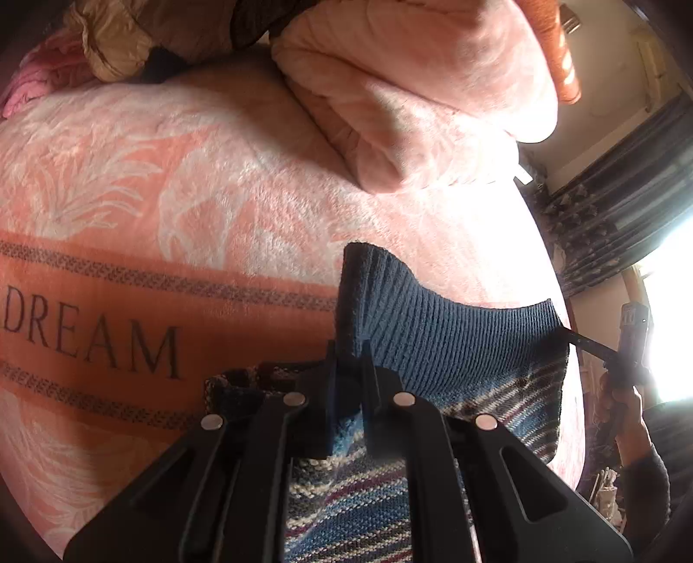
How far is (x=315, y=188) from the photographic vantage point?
11.73 inches

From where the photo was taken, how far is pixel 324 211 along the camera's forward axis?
0.29 m

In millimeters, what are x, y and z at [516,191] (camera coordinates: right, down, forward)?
(680, -376, 872)

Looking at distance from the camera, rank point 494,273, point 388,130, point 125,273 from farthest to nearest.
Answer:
1. point 494,273
2. point 388,130
3. point 125,273

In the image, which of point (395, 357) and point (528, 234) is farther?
point (528, 234)

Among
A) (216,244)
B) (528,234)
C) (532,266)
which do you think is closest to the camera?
(216,244)

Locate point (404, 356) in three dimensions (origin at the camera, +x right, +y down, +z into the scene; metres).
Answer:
(0.041, 0.051, 0.185)

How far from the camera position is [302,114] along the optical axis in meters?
0.34

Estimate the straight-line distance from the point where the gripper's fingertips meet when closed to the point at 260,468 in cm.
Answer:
8.6

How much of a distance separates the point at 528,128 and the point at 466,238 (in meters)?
0.32

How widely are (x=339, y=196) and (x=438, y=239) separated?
174 millimetres

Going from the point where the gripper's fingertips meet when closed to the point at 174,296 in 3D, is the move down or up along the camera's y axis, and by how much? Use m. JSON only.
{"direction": "up", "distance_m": 0.026}

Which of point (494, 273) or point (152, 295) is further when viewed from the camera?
point (494, 273)

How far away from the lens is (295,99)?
354 millimetres

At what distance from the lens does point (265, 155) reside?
27.9 centimetres

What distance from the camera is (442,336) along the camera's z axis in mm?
211

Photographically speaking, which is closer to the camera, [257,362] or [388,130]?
[257,362]

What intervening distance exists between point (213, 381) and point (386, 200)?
1.029 ft

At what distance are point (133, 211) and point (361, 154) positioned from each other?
0.886 ft

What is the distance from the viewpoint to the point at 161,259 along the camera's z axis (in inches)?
7.07

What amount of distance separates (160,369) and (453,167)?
0.42m

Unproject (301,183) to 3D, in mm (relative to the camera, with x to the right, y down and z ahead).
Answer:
(-54, -117, 290)

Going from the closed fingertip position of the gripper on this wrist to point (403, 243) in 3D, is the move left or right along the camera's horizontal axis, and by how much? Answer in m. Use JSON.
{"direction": "right", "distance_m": 0.072}

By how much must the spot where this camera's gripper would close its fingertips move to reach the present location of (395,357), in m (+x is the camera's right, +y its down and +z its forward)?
(0.033, 0.016, 0.050)

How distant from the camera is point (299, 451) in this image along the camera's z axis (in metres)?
0.07

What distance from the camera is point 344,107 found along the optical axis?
29.2cm

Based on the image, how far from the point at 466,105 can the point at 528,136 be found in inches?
13.88
